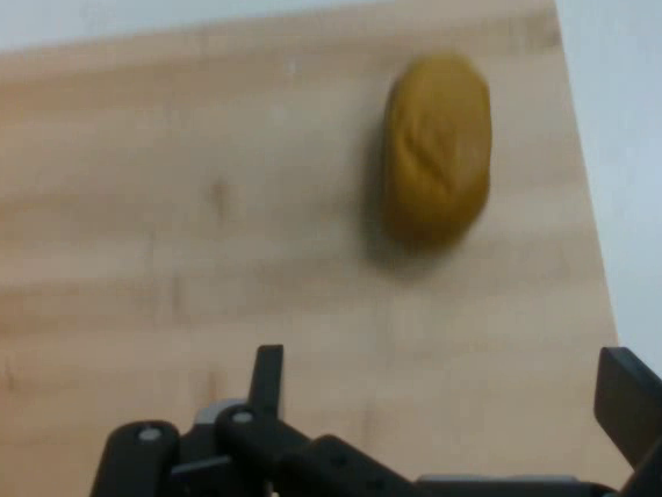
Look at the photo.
Camera-to-potato @ (x=438, y=146) range (inches)? 12.9
Camera-to-board @ (x=123, y=217) range (inches)? 15.0
Camera-to-pixel (x=175, y=390) range (inches)? 14.0
